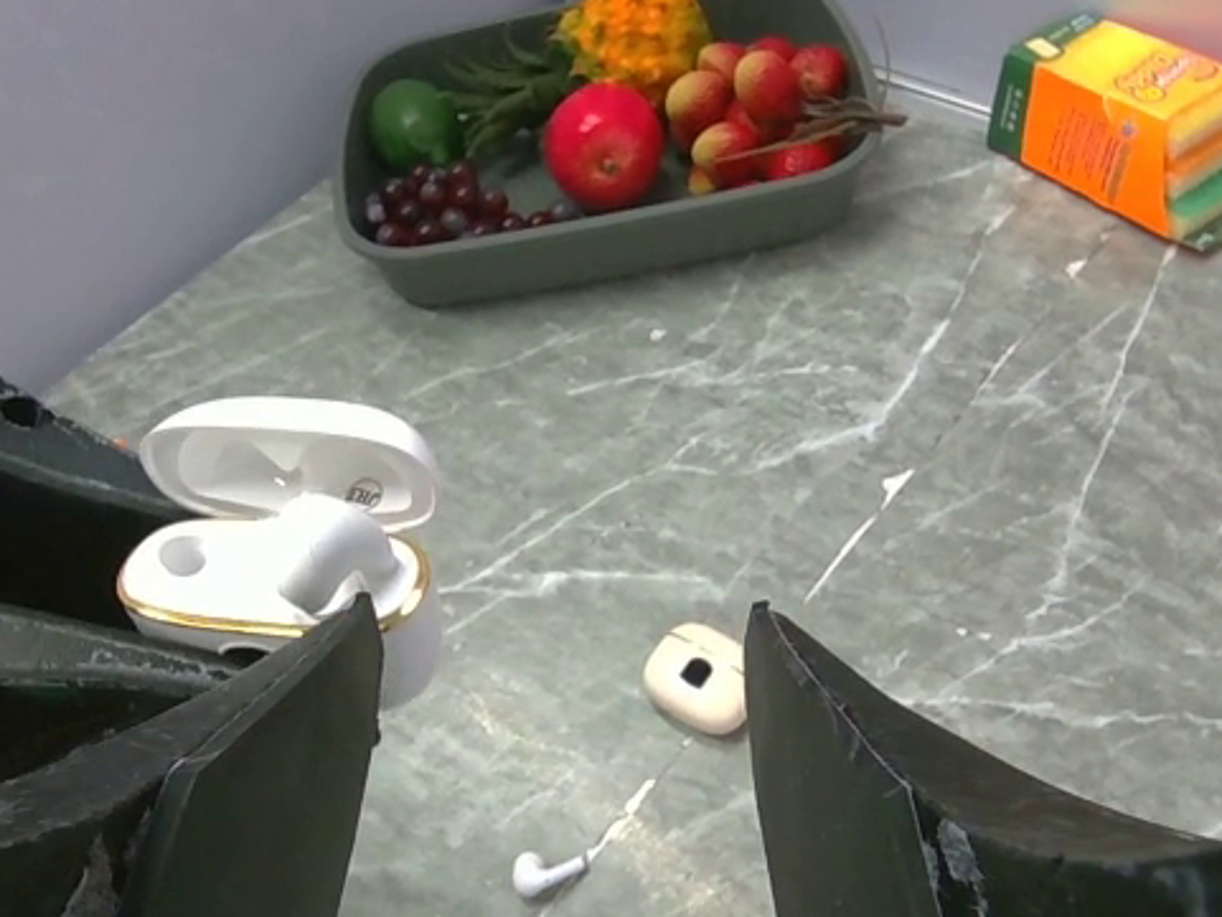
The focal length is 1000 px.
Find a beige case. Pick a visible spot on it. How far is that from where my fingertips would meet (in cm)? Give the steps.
Where the fingertips would meet: at (557, 634), depth ≈ 14.9 cm
Beige case: at (694, 669), depth ≈ 46.4 cm
Ahead = object depth - fingertip depth = 46.4 - 14.9 = 31.5 cm
Right of the fingertips ≈ 5.3 cm
Down from the fingertips ≈ 5.5 cm
Distance = √(ahead² + right² + down²) = √(31.5² + 5.3² + 5.5²) = 32.4 cm
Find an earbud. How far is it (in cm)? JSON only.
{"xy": [532, 877], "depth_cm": 42.9}
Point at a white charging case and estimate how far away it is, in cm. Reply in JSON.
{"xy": [232, 458], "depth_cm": 17.1}
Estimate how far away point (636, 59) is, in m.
0.666
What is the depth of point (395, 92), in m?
0.709
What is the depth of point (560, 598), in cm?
52.1
